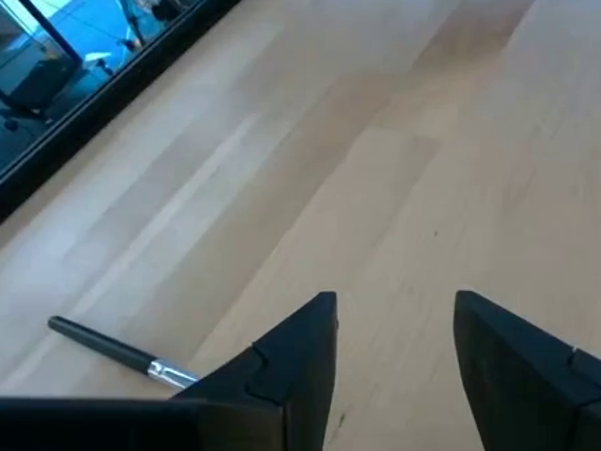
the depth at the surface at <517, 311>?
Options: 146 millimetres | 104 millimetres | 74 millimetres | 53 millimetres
146 millimetres
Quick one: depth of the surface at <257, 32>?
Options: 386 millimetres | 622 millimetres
386 millimetres
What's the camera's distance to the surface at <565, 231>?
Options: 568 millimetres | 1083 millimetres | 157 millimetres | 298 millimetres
157 millimetres
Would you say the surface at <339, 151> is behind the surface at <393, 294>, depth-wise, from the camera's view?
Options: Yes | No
Yes
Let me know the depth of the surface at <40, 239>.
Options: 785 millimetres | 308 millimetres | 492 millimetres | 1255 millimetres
308 millimetres
